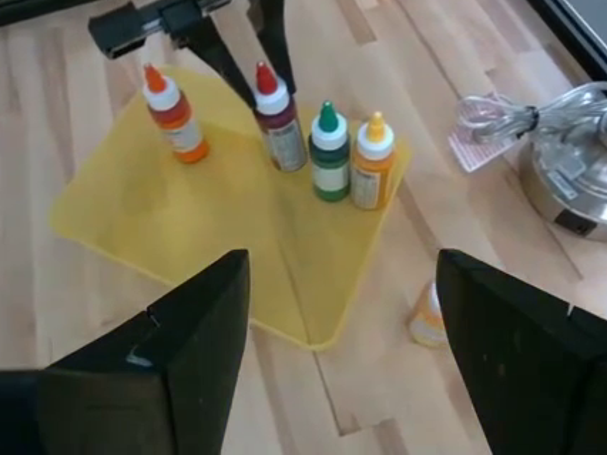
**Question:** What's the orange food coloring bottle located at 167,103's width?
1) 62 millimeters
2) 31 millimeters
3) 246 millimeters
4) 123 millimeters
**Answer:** 2

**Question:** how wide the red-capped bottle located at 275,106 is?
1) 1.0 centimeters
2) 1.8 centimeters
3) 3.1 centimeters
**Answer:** 3

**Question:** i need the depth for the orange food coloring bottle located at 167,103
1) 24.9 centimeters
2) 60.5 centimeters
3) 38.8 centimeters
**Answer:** 3

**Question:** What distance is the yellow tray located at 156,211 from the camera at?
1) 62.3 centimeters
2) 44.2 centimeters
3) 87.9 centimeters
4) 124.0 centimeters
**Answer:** 2

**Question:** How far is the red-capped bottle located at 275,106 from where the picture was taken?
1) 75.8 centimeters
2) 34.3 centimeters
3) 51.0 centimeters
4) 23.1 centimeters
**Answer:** 2

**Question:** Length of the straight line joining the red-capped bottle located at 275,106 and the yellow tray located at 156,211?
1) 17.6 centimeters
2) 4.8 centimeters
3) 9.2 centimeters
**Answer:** 1

